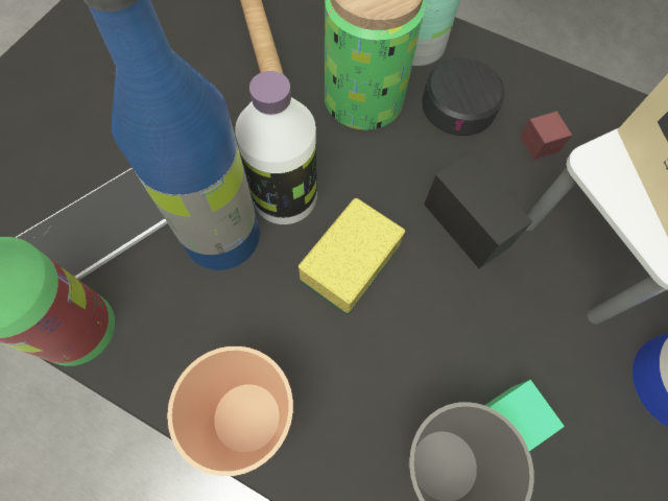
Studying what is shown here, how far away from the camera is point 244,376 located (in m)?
0.422

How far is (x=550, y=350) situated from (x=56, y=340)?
424mm

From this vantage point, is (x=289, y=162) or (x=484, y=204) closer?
(x=289, y=162)

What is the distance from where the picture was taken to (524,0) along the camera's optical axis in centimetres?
162.7

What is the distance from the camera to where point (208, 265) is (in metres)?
0.478

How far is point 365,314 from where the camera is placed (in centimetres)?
47.3

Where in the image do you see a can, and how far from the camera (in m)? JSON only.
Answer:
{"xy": [462, 96], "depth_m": 0.532}

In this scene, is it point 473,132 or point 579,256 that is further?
point 473,132

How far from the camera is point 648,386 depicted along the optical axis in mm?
434

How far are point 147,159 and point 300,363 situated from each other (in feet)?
0.755

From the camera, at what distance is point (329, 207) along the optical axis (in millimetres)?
517

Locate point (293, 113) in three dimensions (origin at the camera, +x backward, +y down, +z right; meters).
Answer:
(-0.390, -0.107, -0.031)

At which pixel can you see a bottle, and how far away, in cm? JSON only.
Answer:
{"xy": [278, 150], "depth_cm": 39.7}

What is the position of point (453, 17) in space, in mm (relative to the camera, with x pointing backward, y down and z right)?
(-549, -256, 131)

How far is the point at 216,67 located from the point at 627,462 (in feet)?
1.893

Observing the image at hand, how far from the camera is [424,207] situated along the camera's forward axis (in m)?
0.519

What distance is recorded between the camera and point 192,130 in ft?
1.006

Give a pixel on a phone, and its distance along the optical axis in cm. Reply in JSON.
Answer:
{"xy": [97, 225], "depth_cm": 49.3}

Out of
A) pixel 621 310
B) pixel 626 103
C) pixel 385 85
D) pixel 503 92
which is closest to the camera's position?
pixel 621 310

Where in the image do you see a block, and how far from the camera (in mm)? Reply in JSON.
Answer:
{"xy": [475, 211], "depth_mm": 452}

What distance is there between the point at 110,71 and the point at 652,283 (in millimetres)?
589
